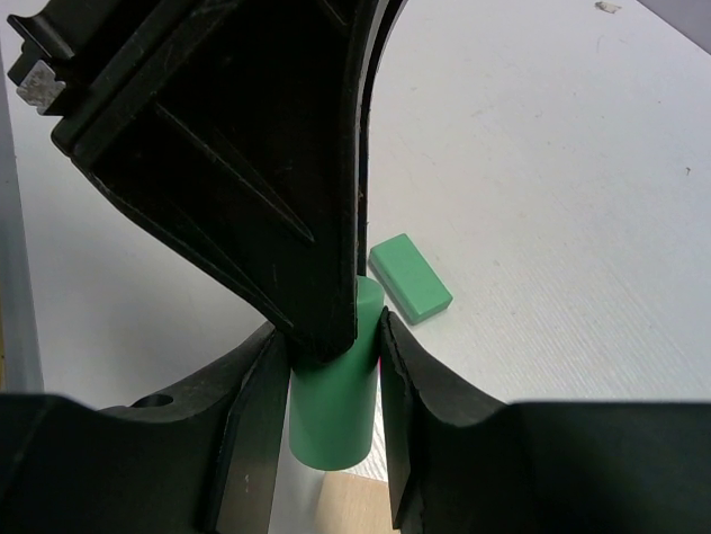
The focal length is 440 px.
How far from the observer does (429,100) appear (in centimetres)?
41.9

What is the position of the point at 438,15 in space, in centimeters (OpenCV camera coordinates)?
(9.4, -28.6, 50.1)

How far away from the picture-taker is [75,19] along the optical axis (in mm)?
86

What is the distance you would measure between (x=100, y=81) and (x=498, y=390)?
10.28 inches

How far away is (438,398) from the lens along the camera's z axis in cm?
7.8

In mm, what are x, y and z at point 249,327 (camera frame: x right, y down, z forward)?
(-69, 39, 285)

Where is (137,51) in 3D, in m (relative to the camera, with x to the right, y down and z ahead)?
(-0.042, -0.042, 0.085)

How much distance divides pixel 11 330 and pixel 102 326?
55 mm

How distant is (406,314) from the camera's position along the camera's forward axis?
29.7 centimetres

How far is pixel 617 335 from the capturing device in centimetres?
30.2

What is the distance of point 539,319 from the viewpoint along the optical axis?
304 millimetres

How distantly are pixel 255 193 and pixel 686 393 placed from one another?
31.5 centimetres

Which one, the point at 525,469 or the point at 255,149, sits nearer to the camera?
the point at 525,469

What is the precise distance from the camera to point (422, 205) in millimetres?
350

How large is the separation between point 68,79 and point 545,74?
476 millimetres

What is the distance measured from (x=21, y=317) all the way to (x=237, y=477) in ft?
0.913

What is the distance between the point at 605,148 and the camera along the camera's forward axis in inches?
15.86

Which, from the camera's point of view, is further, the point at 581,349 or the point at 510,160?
the point at 510,160

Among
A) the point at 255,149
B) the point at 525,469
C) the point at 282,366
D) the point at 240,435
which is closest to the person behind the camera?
the point at 525,469

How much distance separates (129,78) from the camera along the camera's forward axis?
0.285ft

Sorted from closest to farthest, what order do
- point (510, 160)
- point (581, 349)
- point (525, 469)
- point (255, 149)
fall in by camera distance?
1. point (525, 469)
2. point (255, 149)
3. point (581, 349)
4. point (510, 160)

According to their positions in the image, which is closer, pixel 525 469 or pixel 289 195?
pixel 525 469

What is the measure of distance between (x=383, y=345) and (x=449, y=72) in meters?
0.399
